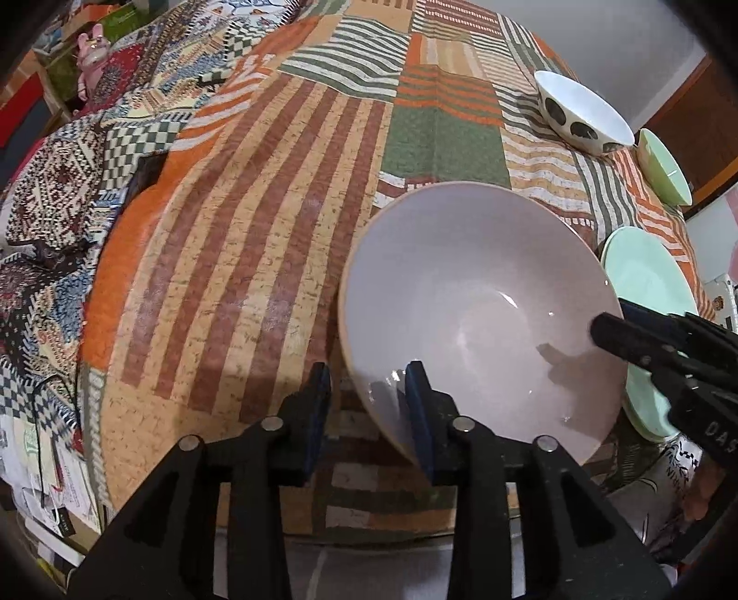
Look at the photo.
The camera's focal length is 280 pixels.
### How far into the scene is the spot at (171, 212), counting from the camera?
About 5.0 inches from the camera.

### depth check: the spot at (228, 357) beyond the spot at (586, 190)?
no

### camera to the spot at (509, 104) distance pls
Looks like 9.5 inches.

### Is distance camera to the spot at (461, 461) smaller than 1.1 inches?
no

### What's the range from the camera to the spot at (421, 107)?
I'd estimate 8.8 inches.

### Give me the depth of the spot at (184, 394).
Close to 3.9 inches.

